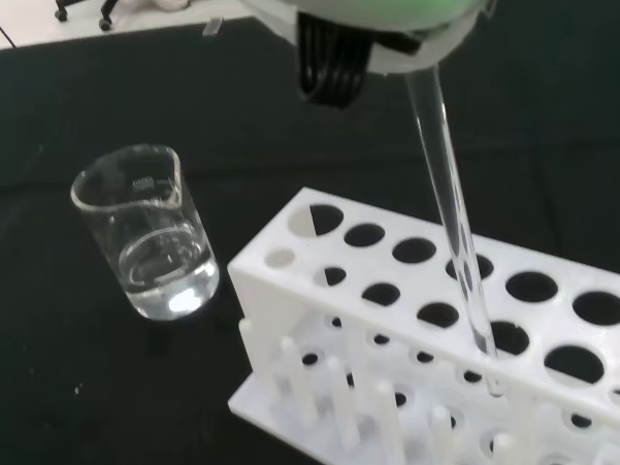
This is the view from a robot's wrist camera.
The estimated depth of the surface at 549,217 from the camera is 0.439 meters.
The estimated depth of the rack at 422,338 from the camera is 0.265 meters.
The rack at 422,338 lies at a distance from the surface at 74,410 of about 0.233 meters.
